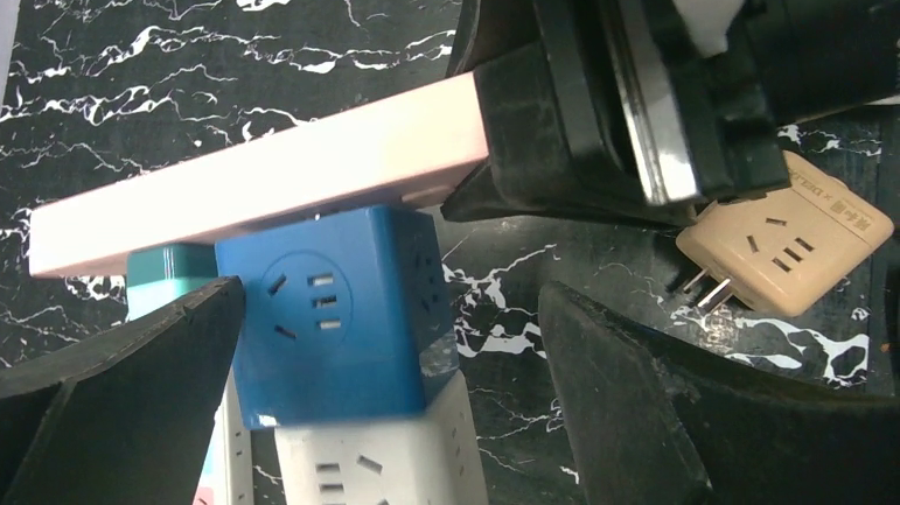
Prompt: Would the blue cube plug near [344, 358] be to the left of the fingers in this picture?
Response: yes

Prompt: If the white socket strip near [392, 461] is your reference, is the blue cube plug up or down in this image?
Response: up

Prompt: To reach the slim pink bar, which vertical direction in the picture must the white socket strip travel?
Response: up

